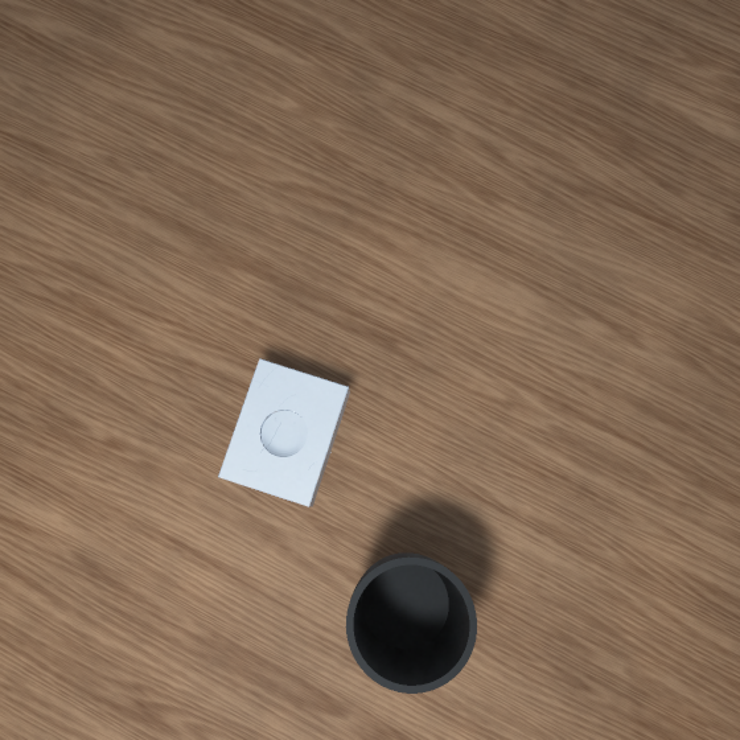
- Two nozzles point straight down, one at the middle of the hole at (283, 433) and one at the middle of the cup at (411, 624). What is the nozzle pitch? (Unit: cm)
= 11.2
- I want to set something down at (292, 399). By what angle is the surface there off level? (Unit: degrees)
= 0
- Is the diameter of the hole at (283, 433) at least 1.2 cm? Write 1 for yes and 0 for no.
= 1
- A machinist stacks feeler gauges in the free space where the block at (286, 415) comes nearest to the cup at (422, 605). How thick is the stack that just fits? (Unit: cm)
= 4.5
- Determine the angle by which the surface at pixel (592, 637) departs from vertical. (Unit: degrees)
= 90
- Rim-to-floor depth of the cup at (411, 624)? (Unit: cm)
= 7.7
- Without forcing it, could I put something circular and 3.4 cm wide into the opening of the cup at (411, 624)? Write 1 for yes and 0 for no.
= 1
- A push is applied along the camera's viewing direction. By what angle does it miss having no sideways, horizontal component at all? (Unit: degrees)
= 9
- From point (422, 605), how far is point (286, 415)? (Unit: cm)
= 12.7
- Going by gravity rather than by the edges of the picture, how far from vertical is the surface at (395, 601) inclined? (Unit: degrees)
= 90
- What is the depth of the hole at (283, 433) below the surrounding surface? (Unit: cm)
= 0.5
